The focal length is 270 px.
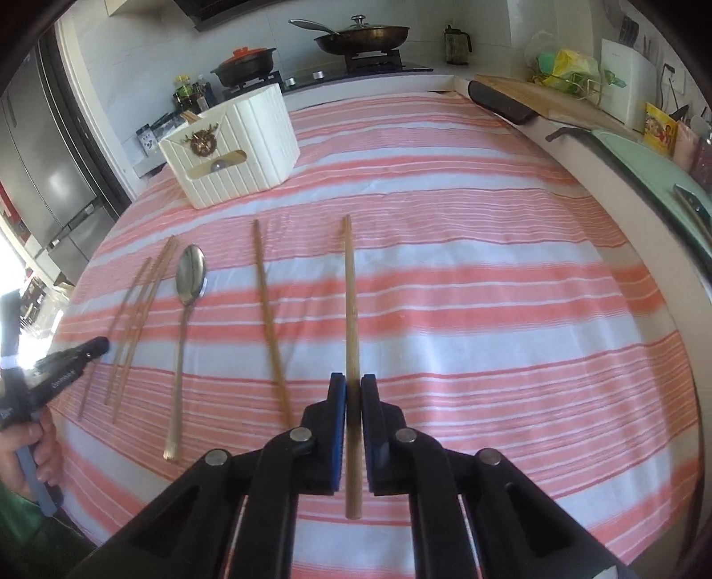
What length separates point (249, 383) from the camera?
16.7cm

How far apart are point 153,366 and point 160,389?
2.7 centimetres

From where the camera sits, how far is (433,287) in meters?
0.183

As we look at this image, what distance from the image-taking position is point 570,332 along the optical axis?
14.0 cm

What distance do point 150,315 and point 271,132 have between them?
0.810 feet

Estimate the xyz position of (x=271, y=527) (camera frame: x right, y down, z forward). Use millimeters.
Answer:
(-16, 44, 40)

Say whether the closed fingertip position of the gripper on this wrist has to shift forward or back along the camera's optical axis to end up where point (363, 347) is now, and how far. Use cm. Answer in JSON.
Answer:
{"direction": "forward", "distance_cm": 3.9}

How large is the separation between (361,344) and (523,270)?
13.4cm

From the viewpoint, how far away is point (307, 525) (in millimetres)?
109

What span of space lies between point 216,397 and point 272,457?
0.127m

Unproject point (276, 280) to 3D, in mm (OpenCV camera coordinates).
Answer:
(-61, -22, 215)

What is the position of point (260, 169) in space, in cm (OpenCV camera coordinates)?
(-11.0, -16.9, 29.0)

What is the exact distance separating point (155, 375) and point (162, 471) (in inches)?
3.25

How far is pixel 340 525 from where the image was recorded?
0.353 feet

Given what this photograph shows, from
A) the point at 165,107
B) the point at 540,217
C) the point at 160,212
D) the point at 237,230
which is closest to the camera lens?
the point at 540,217

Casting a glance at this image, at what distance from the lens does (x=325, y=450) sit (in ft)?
0.229

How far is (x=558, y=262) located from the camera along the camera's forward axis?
0.173m

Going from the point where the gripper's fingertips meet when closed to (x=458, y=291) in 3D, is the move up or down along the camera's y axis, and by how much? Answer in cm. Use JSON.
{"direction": "up", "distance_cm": 4.8}

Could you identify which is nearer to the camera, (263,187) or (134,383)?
(134,383)

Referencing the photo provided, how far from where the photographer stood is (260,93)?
22.8cm

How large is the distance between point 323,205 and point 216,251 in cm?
12.3

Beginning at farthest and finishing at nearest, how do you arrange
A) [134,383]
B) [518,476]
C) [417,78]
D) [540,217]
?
1. [417,78]
2. [540,217]
3. [134,383]
4. [518,476]

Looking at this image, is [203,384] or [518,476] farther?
[203,384]

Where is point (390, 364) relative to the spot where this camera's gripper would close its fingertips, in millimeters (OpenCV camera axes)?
(22, -3, 29)

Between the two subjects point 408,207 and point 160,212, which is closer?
point 408,207

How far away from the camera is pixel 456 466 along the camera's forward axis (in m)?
0.064

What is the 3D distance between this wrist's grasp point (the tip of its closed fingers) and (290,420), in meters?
0.051
